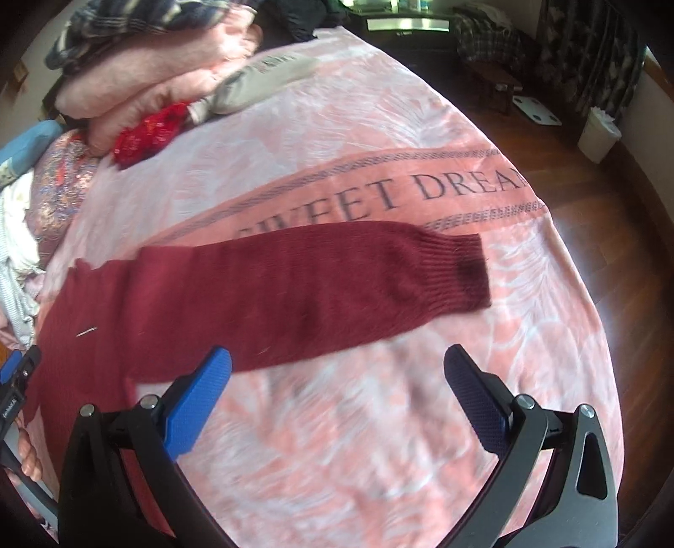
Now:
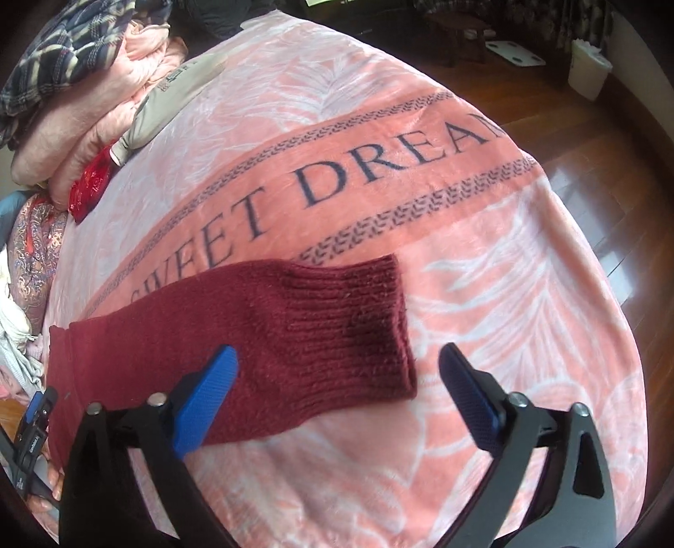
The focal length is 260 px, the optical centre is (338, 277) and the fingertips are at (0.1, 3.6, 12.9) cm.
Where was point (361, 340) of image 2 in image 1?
[466, 271]
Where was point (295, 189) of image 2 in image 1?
[415, 187]
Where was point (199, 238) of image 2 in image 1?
[334, 199]
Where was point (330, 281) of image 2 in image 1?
[445, 241]
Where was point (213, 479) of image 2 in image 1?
[329, 387]
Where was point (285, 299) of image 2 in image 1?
[418, 246]
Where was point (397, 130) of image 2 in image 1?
[469, 168]
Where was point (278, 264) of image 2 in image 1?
[412, 226]
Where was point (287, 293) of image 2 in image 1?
[418, 243]
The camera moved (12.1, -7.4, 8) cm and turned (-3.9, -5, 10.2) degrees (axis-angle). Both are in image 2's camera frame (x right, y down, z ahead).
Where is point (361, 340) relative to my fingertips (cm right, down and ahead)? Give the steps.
In image 1: (466, 271)
Lens distortion: too large to triangulate
Estimated depth ≈ 13.0 cm
Right of the camera = (x − centre x) × depth ÷ focal length = (361 − 338) × 13.0 ÷ 260 = 1.1 cm
Down from the camera = (y − centre y) × depth ÷ focal length = (340 − 277) × 13.0 ÷ 260 = 3.1 cm
Offset = (right, down, depth) − fingertips = (1.1, 3.1, 13.0) − (0.1, 3.6, 12.9) = (1.0, -0.5, 0.1) cm
Between the fingers? yes
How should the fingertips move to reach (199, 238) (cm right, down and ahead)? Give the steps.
In image 1: (334, 199)
Lens distortion: too large to triangulate
Estimated depth ≈ 19.7 cm
Right of the camera ≈ -11.9 cm
Down from the camera ≈ -3.3 cm
Offset = (right, down, depth) − fingertips = (-11.9, -3.3, 19.7) − (0.1, 3.6, 12.9) = (-12.0, -6.9, 6.8) cm
Between the fingers? no
